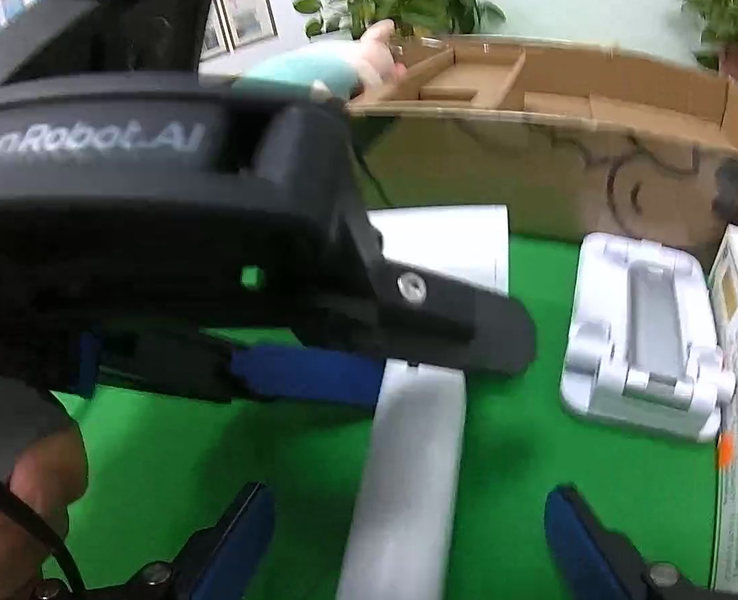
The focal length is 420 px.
1. What's the depth of the white folding stand at pixel (x=642, y=340) in this frame?
0.122m.
2. I'd like the distance from the camera to the plush toy at pixel (x=310, y=70).
0.236m.
3. What's the distance between the long cardboard box at pixel (x=574, y=137) and the white folding stand at pixel (x=642, y=340)?
0.098m.
